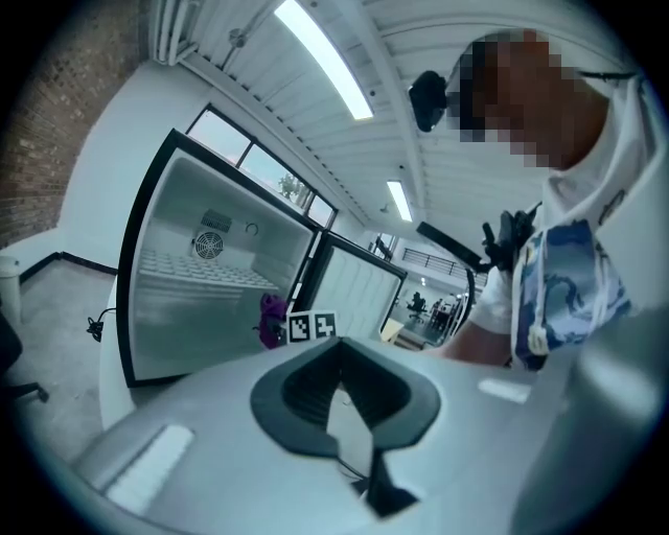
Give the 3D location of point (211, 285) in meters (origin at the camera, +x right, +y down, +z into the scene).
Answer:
(-0.380, 0.073, 0.408)

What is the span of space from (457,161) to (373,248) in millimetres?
3345

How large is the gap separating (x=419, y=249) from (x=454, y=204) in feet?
6.976

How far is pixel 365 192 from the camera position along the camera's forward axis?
3.108 meters

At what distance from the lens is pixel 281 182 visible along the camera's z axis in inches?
101.49

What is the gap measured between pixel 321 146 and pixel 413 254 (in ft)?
11.529

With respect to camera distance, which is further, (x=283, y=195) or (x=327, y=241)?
(x=283, y=195)

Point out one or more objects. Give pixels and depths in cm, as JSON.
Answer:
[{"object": "fridge", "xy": [213, 276], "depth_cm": 30.6}]

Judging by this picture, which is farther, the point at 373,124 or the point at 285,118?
the point at 285,118

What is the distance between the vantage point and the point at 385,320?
56.3 centimetres

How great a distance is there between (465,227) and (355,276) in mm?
3249

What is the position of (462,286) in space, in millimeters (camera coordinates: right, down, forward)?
(3266, 643, 3402)

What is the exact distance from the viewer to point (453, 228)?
9.102 ft

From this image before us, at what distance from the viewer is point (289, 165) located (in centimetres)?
251.1

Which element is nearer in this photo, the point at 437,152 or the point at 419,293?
the point at 437,152

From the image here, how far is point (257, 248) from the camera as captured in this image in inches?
19.69

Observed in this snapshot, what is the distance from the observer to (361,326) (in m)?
0.532

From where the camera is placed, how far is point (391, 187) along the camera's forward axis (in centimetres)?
198.5
